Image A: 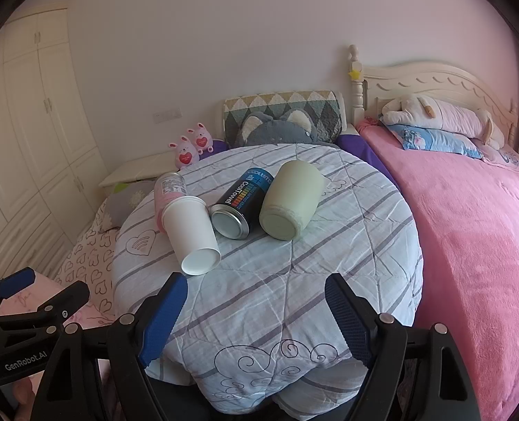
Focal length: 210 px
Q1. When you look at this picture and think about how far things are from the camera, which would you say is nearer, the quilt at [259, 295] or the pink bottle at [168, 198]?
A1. The quilt, I think.

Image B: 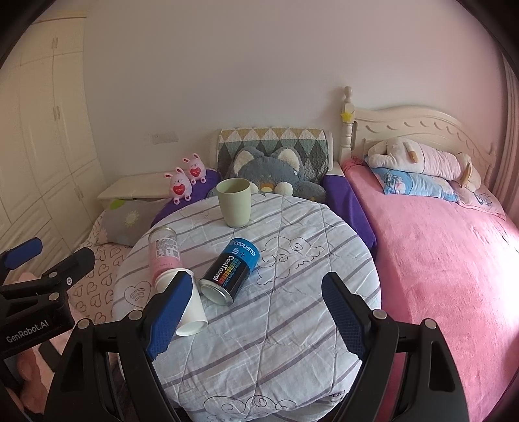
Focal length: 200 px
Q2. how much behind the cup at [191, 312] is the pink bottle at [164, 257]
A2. Roughly 6.8 centimeters.

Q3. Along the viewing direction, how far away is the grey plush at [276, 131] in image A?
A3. Roughly 100.6 centimeters.

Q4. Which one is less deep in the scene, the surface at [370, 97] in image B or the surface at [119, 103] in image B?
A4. The surface at [370, 97] in image B is nearer.

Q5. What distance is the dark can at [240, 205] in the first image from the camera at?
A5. About 28.1 centimeters from the camera.

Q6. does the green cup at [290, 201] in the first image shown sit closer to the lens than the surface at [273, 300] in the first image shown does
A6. No.

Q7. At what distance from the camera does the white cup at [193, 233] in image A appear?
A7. Roughly 25.2 centimeters.

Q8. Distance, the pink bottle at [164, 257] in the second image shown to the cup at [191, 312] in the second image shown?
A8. roughly 11.8 centimeters

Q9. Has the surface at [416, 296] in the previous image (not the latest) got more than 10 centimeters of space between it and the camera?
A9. Yes.

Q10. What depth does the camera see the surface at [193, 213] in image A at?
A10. About 27.2 centimeters.

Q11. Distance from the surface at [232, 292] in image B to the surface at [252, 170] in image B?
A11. approx 83.9 centimeters

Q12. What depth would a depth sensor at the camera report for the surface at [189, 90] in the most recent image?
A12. The surface at [189, 90] in the most recent image sits about 112.3 centimeters away.

